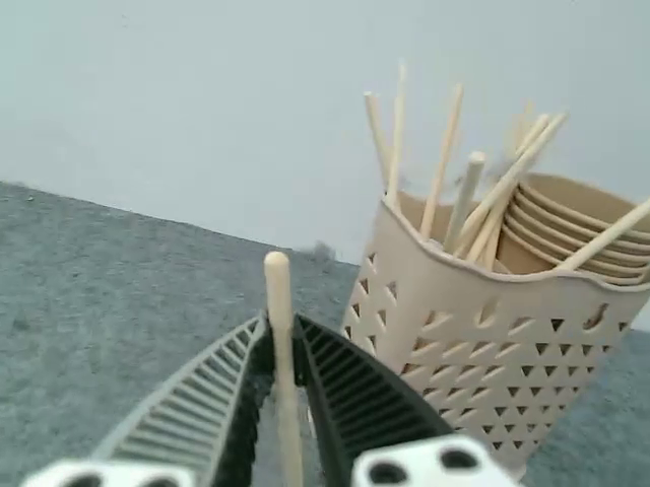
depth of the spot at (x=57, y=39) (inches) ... 15.8
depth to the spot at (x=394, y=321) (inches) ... 8.4
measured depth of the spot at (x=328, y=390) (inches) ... 3.8
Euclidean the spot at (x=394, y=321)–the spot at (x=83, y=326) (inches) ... 8.5
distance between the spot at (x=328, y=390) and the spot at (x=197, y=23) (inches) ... 15.3
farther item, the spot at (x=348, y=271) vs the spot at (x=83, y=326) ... spot at (x=348, y=271)
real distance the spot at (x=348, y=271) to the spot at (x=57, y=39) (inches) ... 13.5
